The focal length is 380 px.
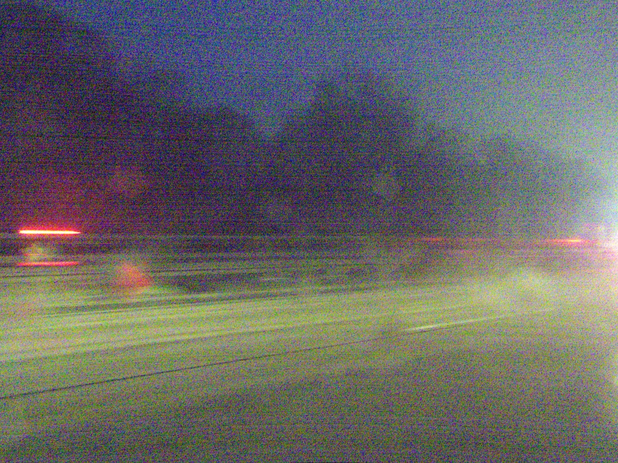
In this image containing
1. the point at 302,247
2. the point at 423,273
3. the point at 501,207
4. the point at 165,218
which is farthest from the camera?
the point at 165,218

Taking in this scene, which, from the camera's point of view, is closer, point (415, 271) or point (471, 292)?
point (471, 292)

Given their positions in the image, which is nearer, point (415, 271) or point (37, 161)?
point (415, 271)

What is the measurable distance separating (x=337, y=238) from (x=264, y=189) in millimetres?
33378

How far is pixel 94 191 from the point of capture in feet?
148

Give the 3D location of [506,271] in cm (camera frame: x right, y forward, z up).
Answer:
(750, 1393, -144)

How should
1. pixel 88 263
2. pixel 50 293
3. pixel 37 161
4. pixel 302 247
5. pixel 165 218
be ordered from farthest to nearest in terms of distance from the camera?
pixel 165 218 → pixel 37 161 → pixel 302 247 → pixel 88 263 → pixel 50 293

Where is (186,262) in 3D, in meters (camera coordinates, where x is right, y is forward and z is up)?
(-2.95, 9.46, -0.73)

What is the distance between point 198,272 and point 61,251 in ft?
9.42

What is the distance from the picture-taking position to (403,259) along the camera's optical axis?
12.5 metres

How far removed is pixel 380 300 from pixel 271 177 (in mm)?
38983

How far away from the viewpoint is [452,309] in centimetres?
703

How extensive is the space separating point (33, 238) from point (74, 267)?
2.38m

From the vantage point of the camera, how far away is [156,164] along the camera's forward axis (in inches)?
2444

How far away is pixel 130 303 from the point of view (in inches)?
324

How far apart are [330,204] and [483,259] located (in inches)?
1157

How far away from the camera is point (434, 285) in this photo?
1017 centimetres

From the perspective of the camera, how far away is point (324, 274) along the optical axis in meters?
11.0

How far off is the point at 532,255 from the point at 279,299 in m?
12.9

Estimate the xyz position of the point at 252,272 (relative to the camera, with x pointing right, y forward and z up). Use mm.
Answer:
(-1547, 10588, -1081)

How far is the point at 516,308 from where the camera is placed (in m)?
7.25

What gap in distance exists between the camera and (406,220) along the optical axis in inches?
1726

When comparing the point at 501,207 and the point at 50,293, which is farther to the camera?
the point at 501,207
